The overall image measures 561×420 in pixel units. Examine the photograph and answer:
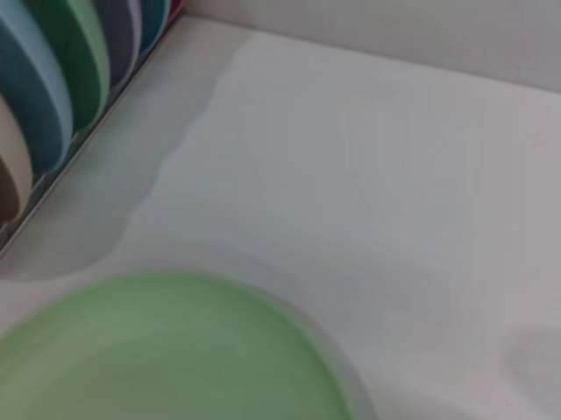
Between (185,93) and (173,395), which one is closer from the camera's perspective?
(173,395)

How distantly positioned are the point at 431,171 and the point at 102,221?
0.648 feet

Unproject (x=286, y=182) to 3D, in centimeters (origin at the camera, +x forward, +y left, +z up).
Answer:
(32.0, 0.0, 1.8)

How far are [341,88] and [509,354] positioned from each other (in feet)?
0.65

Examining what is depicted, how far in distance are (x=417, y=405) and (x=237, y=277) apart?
110mm

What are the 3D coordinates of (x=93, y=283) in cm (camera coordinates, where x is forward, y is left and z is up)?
(29.5, 10.6, -4.0)

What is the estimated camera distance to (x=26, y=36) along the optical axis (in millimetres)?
237

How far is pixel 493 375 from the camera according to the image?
0.792 feet

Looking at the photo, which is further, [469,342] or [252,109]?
[252,109]

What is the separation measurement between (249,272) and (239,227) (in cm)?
3.1

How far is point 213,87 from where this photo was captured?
1.239ft

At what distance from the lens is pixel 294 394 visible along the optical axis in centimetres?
24.6

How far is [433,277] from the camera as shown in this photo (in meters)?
0.27

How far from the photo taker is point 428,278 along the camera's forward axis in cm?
27.3

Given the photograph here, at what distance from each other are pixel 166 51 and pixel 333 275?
23.3cm

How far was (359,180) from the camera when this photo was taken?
31.4 cm

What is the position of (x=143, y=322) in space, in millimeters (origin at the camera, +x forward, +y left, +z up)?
(275, 74, -57)

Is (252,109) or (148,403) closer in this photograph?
(148,403)

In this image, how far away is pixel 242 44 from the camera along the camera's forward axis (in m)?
0.40

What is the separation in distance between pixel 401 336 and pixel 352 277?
0.04 metres

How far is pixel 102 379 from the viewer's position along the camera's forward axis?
0.26 metres
